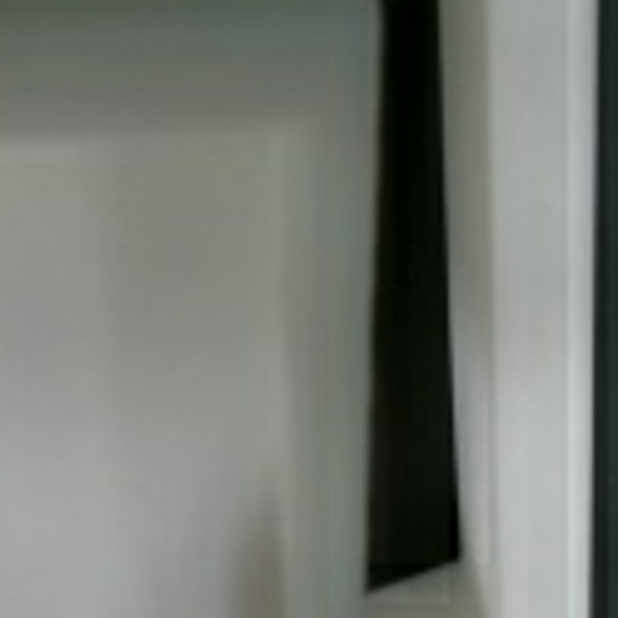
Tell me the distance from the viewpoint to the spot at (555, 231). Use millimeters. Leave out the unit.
165
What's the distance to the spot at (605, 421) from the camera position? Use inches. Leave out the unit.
8.2
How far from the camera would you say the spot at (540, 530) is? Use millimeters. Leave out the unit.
179
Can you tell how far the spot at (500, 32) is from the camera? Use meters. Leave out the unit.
0.155
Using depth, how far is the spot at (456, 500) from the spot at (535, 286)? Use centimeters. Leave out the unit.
5.0
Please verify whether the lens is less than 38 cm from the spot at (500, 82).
yes
